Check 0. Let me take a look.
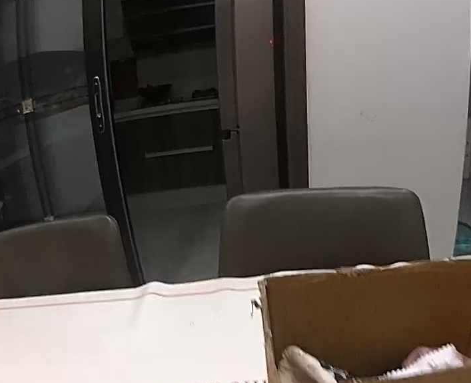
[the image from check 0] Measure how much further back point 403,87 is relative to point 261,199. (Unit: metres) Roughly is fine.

Just about 0.6 meters.

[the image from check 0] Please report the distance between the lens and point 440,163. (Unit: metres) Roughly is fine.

That's 1.4 meters.

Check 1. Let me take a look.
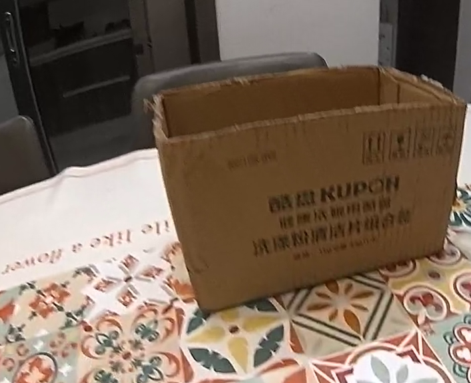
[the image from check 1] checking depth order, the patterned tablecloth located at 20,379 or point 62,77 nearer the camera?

the patterned tablecloth located at 20,379

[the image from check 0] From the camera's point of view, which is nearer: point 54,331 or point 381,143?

Going with point 54,331.

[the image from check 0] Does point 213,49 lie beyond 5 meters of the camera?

No.

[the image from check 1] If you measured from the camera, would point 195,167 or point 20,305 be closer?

The closer one is point 195,167.

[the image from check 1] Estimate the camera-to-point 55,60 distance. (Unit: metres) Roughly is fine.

Around 3.1 meters.

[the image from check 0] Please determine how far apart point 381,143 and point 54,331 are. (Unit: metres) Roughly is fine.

Best guess: 1.2 meters.

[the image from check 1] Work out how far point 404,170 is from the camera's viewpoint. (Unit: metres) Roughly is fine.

About 0.3 meters.

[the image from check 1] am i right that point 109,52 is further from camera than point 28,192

Yes.

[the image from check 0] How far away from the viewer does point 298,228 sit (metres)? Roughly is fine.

0.7 meters or so.

